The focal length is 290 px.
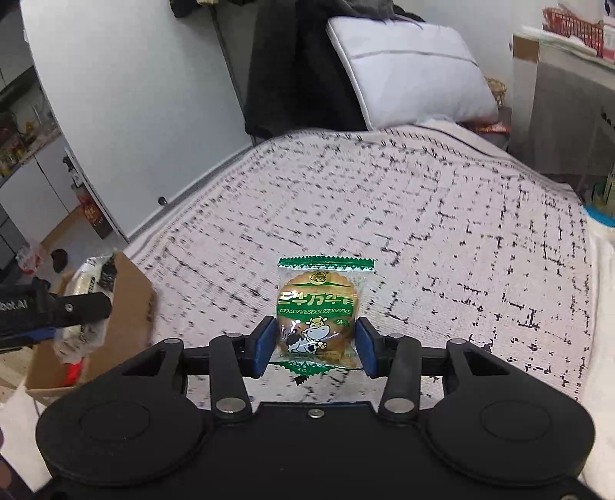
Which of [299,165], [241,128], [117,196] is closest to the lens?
[299,165]

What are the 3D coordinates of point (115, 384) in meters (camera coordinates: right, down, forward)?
(-0.050, 0.033, 0.054)

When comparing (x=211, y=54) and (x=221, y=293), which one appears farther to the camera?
(x=211, y=54)

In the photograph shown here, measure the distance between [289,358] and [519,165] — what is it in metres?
0.479

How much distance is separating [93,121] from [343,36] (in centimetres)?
113.7

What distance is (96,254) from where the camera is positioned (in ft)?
4.387

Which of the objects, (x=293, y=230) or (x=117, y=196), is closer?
(x=293, y=230)

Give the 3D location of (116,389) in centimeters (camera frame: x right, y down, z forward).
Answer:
(-4.9, 3.4, 5.2)

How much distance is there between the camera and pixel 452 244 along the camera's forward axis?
308 millimetres

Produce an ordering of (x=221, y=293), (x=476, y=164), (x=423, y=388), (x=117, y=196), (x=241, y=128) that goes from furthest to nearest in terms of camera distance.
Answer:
1. (x=241, y=128)
2. (x=117, y=196)
3. (x=476, y=164)
4. (x=221, y=293)
5. (x=423, y=388)

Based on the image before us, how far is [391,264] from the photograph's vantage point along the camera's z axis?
313 millimetres

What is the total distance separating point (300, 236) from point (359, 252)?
0.270ft

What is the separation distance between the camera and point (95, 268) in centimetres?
15.2

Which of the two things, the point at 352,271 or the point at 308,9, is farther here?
the point at 308,9

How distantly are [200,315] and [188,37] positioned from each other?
1.444 m

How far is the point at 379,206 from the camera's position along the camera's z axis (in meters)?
0.382

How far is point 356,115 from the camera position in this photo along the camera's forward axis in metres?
0.507

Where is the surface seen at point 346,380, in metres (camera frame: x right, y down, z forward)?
(0.027, 0.111, 0.233)

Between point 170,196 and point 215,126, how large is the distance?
1.484ft

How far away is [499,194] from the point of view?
1.117 ft

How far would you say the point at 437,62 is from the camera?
1.576 ft

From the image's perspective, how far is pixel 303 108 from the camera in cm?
55.9

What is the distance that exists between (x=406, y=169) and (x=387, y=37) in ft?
1.067
